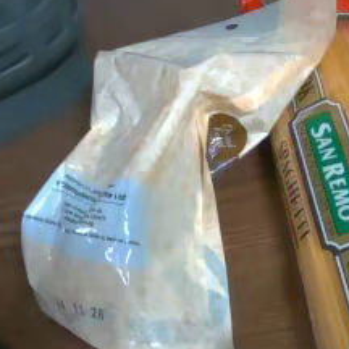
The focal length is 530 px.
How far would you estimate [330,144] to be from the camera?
230mm

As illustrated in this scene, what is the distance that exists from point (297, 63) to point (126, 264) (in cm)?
12.7

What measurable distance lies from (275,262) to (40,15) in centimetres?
18.0

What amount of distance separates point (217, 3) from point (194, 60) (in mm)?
154

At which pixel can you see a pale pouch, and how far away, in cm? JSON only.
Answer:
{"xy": [164, 210], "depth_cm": 21.8}

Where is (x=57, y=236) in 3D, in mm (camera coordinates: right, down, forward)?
(-46, 25, 226)

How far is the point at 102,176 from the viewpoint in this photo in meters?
0.228

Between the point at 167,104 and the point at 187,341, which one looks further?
the point at 167,104

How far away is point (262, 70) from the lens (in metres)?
0.245

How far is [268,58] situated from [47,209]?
0.121 metres

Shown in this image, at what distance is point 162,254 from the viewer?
213 millimetres

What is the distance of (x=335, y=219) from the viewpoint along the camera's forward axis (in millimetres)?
207

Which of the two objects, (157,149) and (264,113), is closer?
(157,149)

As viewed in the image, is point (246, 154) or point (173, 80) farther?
point (246, 154)

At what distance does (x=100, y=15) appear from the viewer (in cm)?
40.9

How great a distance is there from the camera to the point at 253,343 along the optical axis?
214 millimetres

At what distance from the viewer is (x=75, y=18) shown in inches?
12.64

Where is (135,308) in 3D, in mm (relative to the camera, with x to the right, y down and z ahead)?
(-14, 51, 207)
